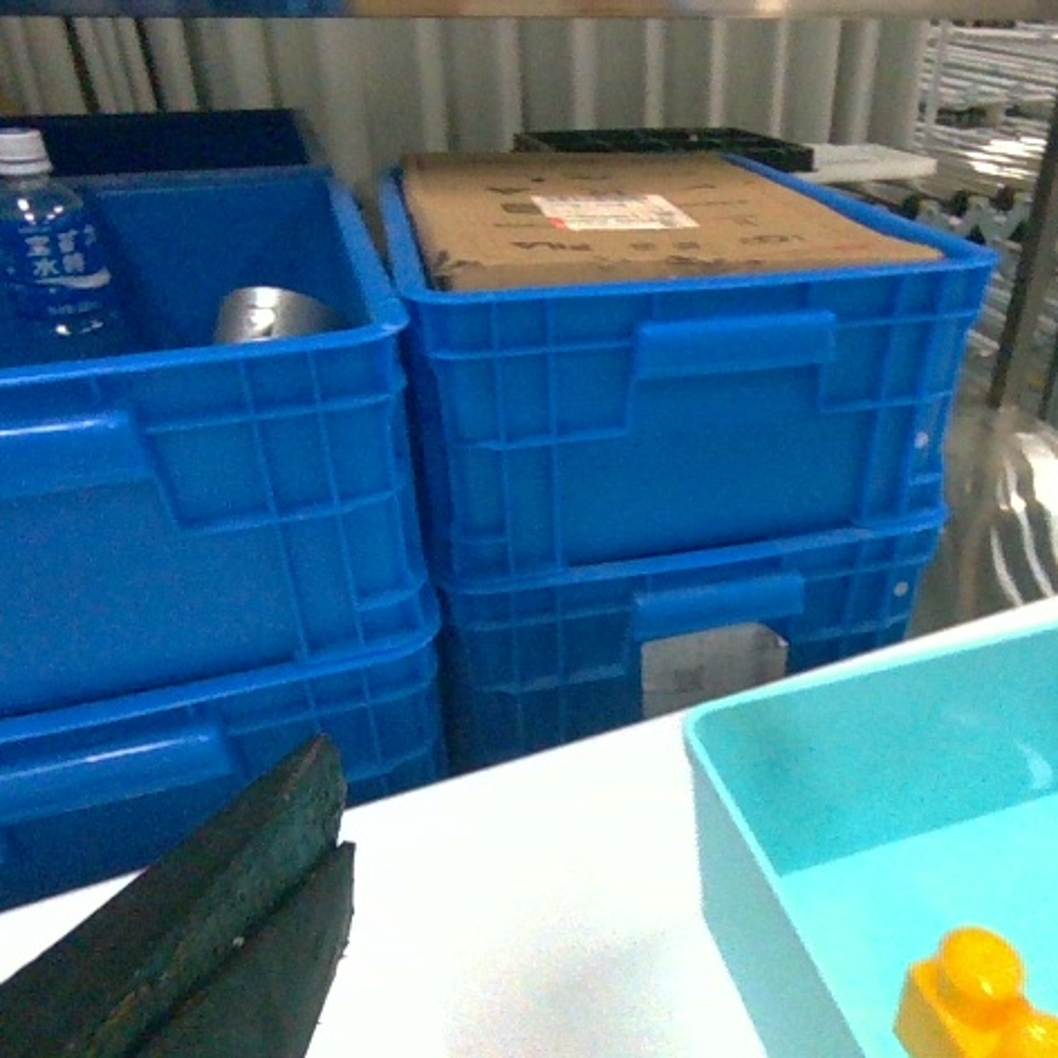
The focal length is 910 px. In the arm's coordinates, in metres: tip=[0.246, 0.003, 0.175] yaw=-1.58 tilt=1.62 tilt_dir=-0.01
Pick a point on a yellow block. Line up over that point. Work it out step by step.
Yellow block: pixel (991, 1005)
Spot straight below the gripper: below the picture
Error right in the picture ≈ 0.099 m
Error up in the picture ≈ 0.102 m
Picture right, in the arm's axes = (cos(yaw), sin(yaw)) = (cos(-1.58), sin(-1.58)) = (-0.009, -1.000)
Picture up, in the arm's axes = (-sin(yaw), cos(yaw)) = (1.000, -0.009)
Move = error right · picture right + error up · picture up = 0.099 · (-0.009, -1.000) + 0.102 · (1.000, -0.009) = (0.101, -0.100) m
Target = tip + move = (0.246, 0.003) + (0.101, -0.100) = (0.347, -0.097) m
Distance to move = √(0.101² + (-0.100)²) = 0.142 m
Lined up to begin with (within 0.02 m)? 0.142 ≥ 0.02, so no
